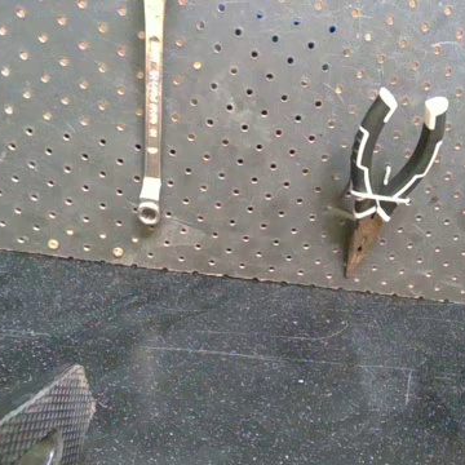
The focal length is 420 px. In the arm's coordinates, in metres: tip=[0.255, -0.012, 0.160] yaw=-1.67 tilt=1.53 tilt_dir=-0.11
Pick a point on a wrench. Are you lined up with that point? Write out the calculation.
Wrench: pixel (150, 116)
Spot straight below the gripper: below the picture
Error right in the picture ≈ -0.109 m
Error up in the picture ≈ 0.235 m
Picture right, in the arm's axes = (cos(yaw), sin(yaw)) = (cos(-1.67), sin(-1.67)) = (-0.099, -0.995)
Picture up, in the arm's axes = (-sin(yaw), cos(yaw)) = (0.995, -0.099)
Move = error right × picture right + error up × picture up = -0.109 × (-0.099, -0.995) + 0.235 × (0.995, -0.099) = (0.245, 0.085) m
Goal = tip + move = (0.255, -0.012) + (0.245, 0.085) = (0.500, 0.073) m
Length of the move = √(0.245² + 0.085²) = 0.259 m
Lined up (within 0.02 m)? 0.259 ≥ 0.02, so no
